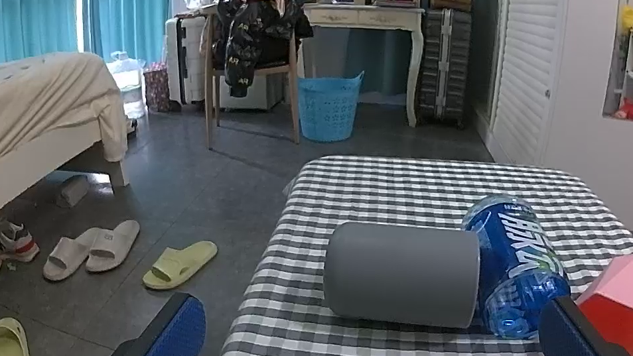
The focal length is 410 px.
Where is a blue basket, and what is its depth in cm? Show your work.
Location: (324, 100)
Endpoints: (330, 77), (333, 141)
Apparent size = sqrt((333 - 330)^2 + (141 - 77)^2) = 64 px
Actual size: about 33.4 cm
Distance from the camera = focal length * actual size / apparent size = 410 * 33.4 / 64 = 214.0 cm
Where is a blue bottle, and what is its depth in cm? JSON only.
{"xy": [523, 274], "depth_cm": 24.5}
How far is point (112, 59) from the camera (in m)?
2.881
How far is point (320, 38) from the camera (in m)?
2.620
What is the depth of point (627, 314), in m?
0.213
